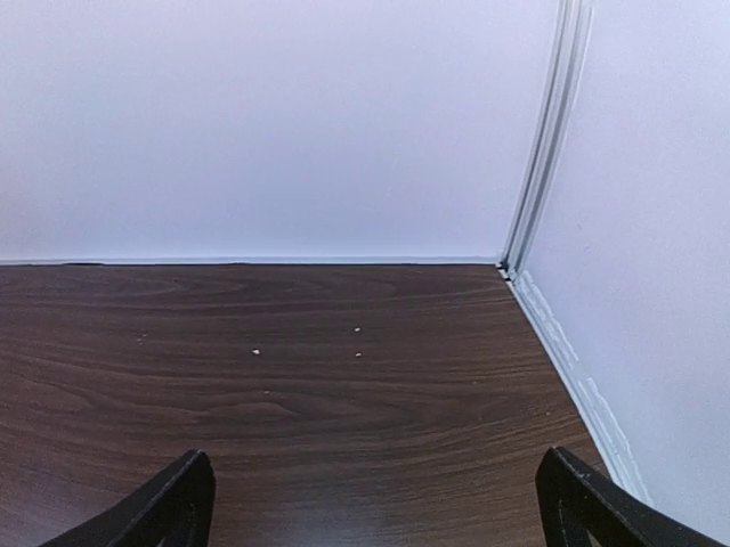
**Question:** How far does the spot at (159,23) lie from the point of view of this shot in cm? Round it. Say it as you would aloud.
**Answer:** Thirty-five centimetres.

**Question:** Range to the spot at (537,278) in cm? Round it. Say it as you would aloud.
**Answer:** Fifty-three centimetres.

**Question:** Depth estimate for the spot at (212,397), please. Report lengths in cm. Round it. Say it as you would aloud.
**Answer:** Thirty-three centimetres.

